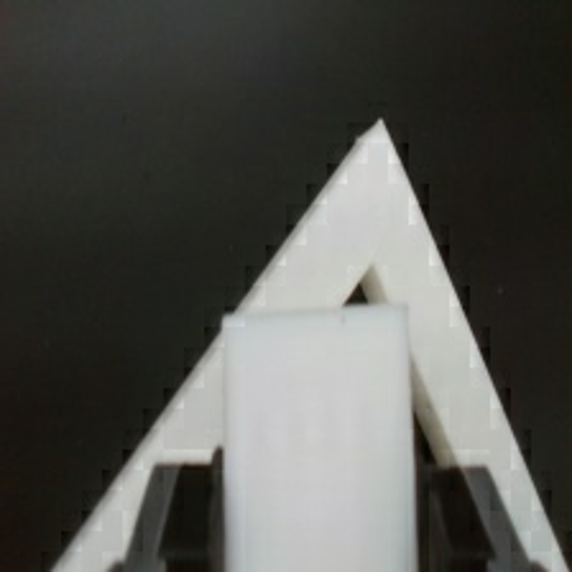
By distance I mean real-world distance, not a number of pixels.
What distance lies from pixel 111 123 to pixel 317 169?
8.3 cm

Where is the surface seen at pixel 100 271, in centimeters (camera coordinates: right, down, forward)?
(-7.4, -0.2, 15.9)

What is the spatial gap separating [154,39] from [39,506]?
0.112m

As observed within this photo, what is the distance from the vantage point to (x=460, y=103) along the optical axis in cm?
17.7

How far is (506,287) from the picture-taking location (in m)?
0.181

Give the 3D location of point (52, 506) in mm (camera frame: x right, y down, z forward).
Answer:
(-93, 50, 158)

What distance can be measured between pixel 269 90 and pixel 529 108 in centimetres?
11.7

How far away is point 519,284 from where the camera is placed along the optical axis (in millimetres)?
182

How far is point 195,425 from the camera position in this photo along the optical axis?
0.136m

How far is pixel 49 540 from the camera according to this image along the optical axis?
0.520 feet

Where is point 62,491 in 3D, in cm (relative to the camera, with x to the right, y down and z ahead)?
(-8.9, 4.6, 15.9)

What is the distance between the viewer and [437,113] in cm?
17.6

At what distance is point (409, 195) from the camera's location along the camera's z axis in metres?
0.144

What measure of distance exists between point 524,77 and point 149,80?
0.530 ft

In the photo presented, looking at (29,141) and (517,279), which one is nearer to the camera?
(29,141)

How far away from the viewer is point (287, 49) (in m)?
0.167

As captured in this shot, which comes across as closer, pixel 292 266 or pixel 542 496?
pixel 292 266

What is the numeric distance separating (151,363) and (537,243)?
0.560 ft

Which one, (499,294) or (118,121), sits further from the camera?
(499,294)

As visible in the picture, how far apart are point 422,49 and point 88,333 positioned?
0.153 metres

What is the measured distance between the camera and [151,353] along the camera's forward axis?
0.162 m
